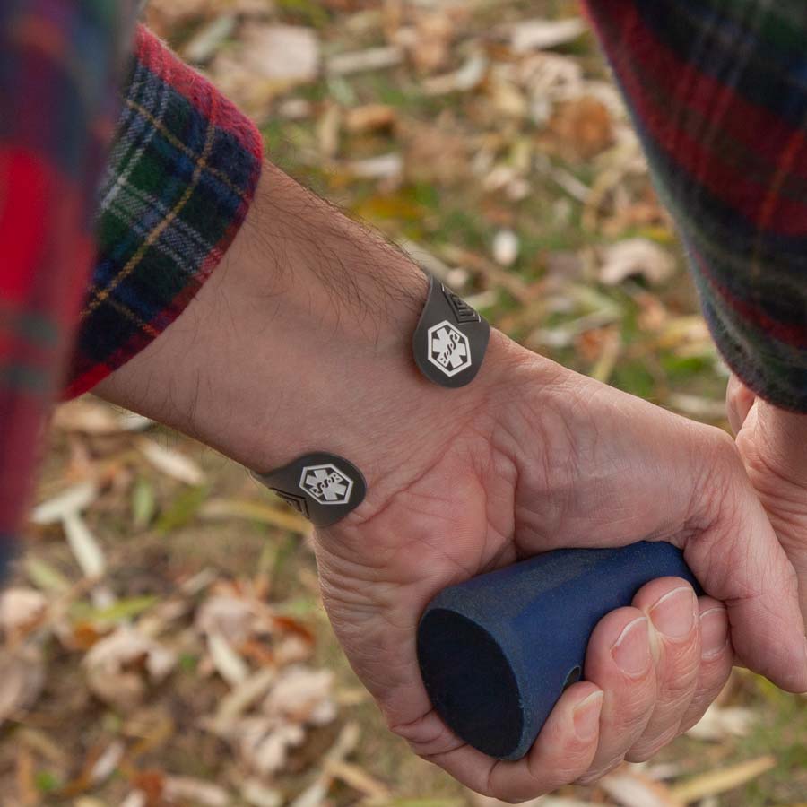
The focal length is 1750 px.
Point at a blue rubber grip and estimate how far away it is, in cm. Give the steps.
Pixel: (525, 636)
Edges: (437, 708), (668, 544)
Span in pixels = sqrt((668 - 437)^2 + (708 - 544)^2) = 283 px
Actual span ≈ 8.2 cm
Distance = focal length * actual span / span in pixels = 1750 * 8.2 / 283 = 50.7 cm
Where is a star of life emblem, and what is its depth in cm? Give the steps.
Pixel: (448, 349)
Edges: (438, 323), (458, 372)
Span in pixels = sqrt((458 - 438)^2 + (372 - 323)^2) = 53 px
Actual span ≈ 1.6 cm
Distance = focal length * actual span / span in pixels = 1750 * 1.6 / 53 = 52.8 cm
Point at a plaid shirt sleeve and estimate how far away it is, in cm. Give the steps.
Pixel: (162, 206)
Edges: (87, 389), (200, 77)
Span in pixels = sqrt((200 - 87)^2 + (389 - 77)^2) = 332 px
Actual span ≈ 9.0 cm
Distance = focal length * actual span / span in pixels = 1750 * 9.0 / 332 = 47.4 cm
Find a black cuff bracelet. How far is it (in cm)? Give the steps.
Pixel: (435, 360)
Edges: (297, 510), (474, 311)
Span in pixels = sqrt((474 - 297)^2 + (510 - 311)^2) = 266 px
Actual span ≈ 7.9 cm
Distance = focal length * actual span / span in pixels = 1750 * 7.9 / 266 = 52.0 cm
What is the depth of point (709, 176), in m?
0.401
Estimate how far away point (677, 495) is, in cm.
53.4
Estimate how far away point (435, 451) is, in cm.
53.6
